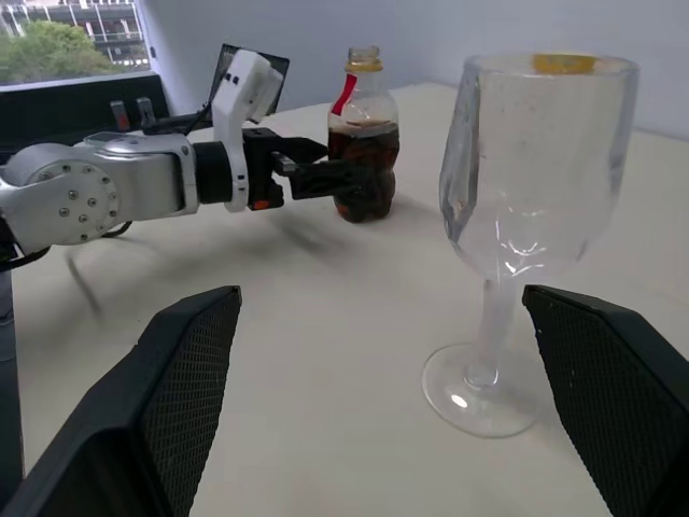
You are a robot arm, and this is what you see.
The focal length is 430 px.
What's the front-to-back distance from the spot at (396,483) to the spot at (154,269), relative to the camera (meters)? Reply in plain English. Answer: About 0.156 meters.
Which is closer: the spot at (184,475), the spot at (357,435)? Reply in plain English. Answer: Going with the spot at (184,475).
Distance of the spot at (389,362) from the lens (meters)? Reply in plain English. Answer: That's 0.269 meters.
